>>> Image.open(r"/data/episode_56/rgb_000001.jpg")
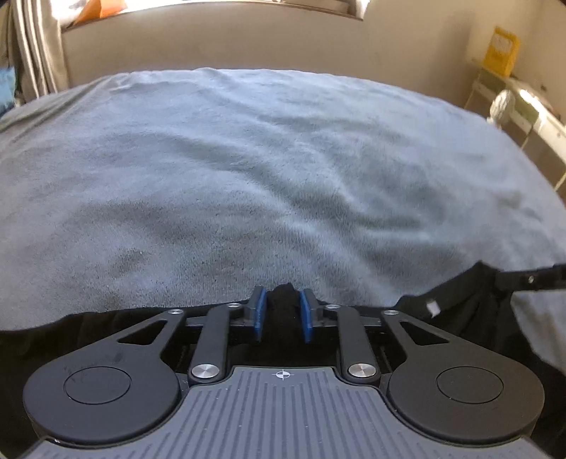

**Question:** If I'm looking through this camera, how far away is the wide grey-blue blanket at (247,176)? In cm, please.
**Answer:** around 23.5 cm

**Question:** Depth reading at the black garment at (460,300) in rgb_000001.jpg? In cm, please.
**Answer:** around 16.0 cm

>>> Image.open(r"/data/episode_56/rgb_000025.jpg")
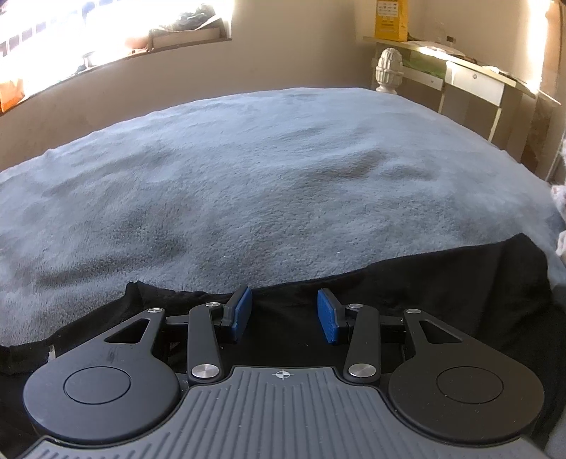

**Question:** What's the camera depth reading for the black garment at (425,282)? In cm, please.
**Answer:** around 14.8 cm

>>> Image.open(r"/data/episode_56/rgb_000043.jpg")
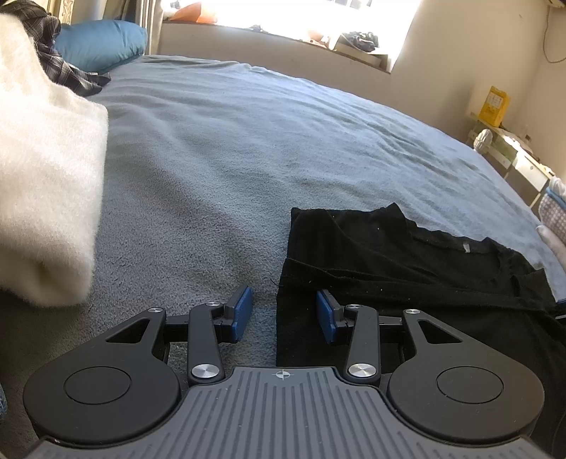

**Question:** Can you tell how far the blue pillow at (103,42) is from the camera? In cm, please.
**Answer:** around 39.3 cm

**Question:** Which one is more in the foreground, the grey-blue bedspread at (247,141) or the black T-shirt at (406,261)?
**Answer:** the black T-shirt

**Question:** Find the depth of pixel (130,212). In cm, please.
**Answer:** around 17.4 cm

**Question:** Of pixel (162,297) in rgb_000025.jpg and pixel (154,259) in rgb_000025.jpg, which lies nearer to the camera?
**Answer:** pixel (162,297) in rgb_000025.jpg

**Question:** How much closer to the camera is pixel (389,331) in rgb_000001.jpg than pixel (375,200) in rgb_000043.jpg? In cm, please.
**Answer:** 19.0 cm

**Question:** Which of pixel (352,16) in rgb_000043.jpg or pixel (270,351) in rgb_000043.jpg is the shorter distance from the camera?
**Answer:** pixel (270,351) in rgb_000043.jpg

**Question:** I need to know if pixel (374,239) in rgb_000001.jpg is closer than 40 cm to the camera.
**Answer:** yes

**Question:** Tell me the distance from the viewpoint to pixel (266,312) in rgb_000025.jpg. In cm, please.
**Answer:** around 13.4 cm

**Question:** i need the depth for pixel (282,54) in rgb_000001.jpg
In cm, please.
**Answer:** around 96.2 cm

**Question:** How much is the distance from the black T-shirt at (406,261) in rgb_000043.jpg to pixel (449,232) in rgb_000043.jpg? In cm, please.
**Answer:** around 11.2 cm

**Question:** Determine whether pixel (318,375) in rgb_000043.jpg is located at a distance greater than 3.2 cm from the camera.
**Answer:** yes

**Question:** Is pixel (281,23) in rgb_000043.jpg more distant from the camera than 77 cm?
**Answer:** yes

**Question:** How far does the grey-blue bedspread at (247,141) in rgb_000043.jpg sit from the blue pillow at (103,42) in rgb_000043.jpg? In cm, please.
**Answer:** around 52.7 cm

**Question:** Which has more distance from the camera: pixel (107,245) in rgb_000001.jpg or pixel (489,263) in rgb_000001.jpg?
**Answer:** pixel (489,263) in rgb_000001.jpg

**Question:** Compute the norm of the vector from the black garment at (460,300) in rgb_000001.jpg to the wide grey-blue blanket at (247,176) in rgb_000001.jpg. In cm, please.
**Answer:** around 20.9 cm

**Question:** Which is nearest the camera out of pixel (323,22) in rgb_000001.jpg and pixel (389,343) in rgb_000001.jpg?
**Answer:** pixel (389,343) in rgb_000001.jpg

